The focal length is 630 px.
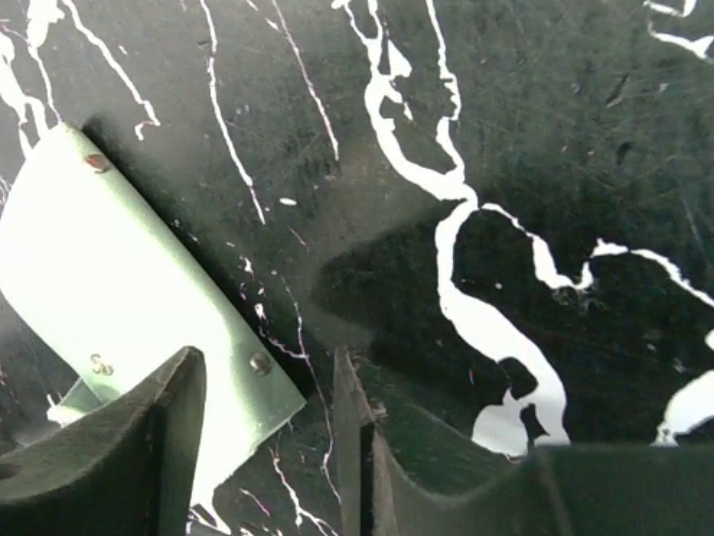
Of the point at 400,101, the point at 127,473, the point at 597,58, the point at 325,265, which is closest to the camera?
the point at 127,473

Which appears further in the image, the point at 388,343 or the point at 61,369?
the point at 61,369

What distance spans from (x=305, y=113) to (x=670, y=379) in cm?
8.8

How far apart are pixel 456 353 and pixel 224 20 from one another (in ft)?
0.292

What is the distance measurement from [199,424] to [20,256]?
93mm

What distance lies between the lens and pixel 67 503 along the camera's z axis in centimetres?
5.8

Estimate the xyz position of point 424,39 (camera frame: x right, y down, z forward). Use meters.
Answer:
(0.012, -0.041, 0.115)

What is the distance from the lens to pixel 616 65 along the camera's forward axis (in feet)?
0.333

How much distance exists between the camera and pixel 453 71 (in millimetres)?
115

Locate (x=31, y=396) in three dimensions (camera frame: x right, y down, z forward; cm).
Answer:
(-15.6, 6.1, 28.4)

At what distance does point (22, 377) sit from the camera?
0.281m

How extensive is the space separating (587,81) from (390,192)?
4.3 centimetres

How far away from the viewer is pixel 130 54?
15.4 cm

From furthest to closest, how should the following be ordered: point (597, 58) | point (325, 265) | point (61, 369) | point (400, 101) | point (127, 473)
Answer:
point (61, 369), point (325, 265), point (400, 101), point (597, 58), point (127, 473)

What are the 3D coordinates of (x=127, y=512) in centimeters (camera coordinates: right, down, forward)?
(-3.0, 3.2, 7.8)

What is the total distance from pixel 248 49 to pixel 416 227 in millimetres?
53

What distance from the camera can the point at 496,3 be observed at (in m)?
0.106

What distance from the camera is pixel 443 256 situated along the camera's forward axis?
0.434ft

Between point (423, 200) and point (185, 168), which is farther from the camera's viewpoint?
point (185, 168)

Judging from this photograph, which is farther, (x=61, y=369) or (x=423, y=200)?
(x=61, y=369)

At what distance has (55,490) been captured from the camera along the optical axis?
0.058 m

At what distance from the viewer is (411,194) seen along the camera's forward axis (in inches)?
5.11
